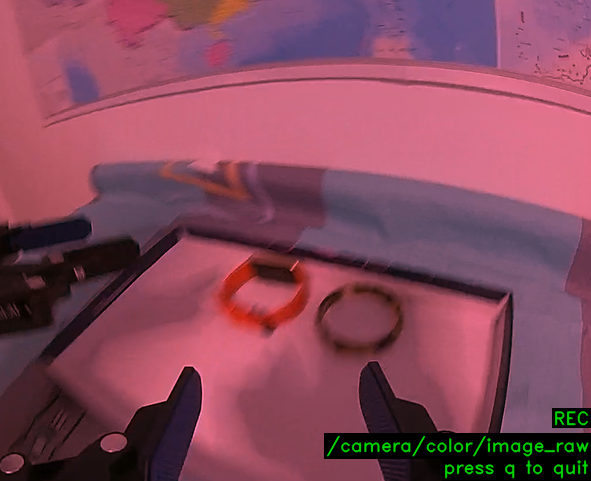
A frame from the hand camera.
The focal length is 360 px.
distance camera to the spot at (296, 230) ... 37.7 cm
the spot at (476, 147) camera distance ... 28.3 cm
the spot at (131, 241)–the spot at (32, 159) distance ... 84.0 cm
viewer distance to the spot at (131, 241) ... 17.3 cm
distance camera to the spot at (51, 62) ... 48.7 cm
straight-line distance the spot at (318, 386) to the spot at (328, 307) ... 6.6 cm
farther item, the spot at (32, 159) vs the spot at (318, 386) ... the spot at (32, 159)
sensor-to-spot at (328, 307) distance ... 26.1 cm
